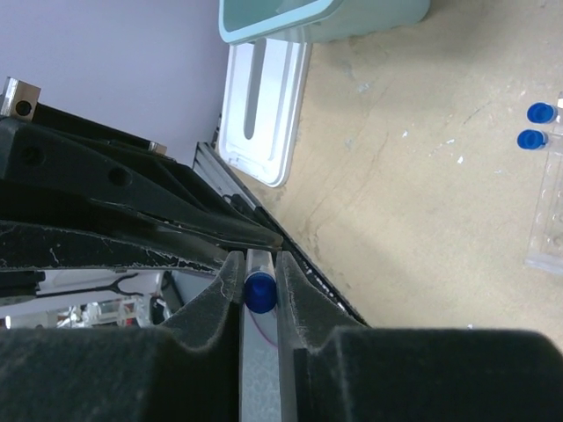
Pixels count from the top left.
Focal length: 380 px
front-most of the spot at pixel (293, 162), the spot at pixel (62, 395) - the spot at pixel (62, 395)
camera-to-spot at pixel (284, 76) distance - 0.575m
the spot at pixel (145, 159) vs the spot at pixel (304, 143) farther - the spot at pixel (304, 143)
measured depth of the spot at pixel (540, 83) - 0.323m
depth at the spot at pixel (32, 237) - 0.147m
